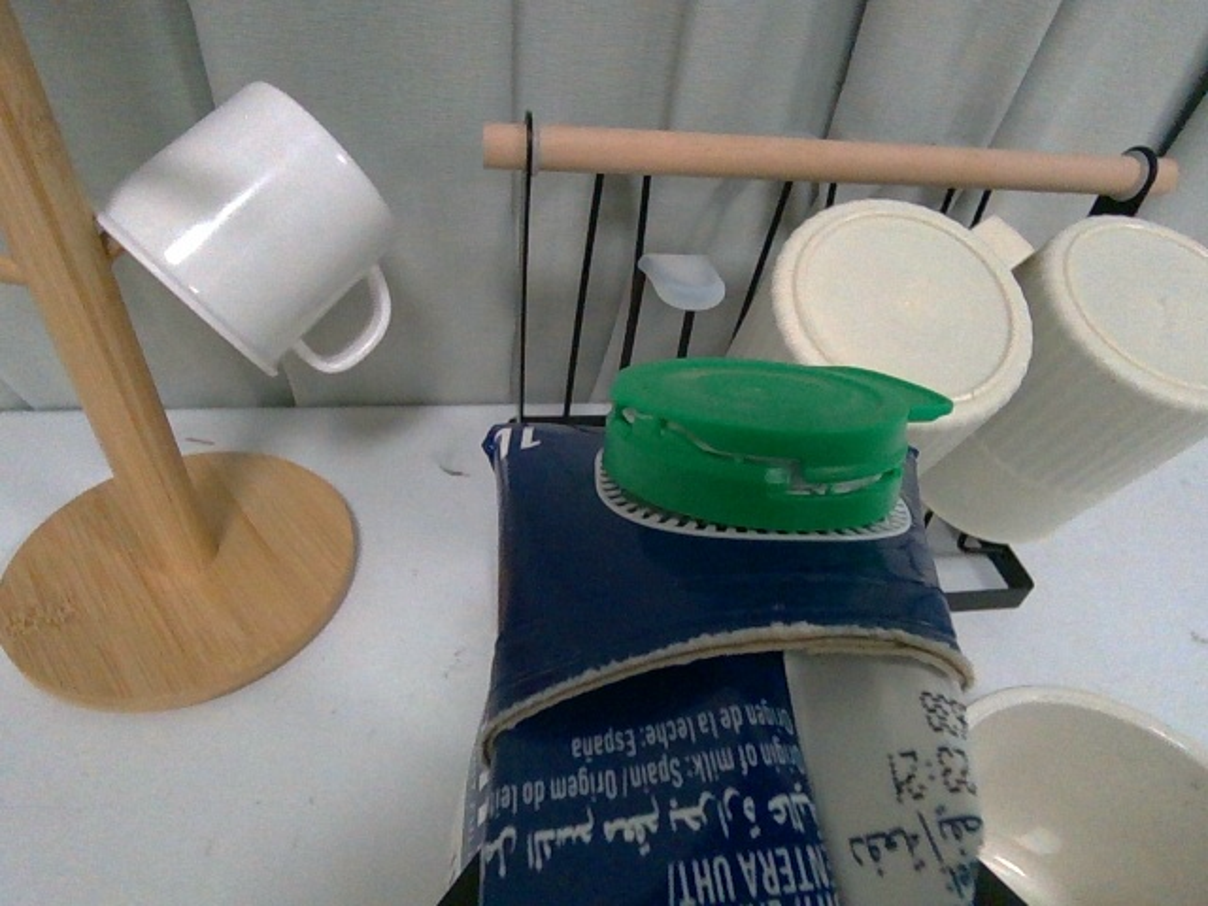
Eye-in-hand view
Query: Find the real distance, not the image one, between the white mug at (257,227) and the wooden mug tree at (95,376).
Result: About 6.9 cm
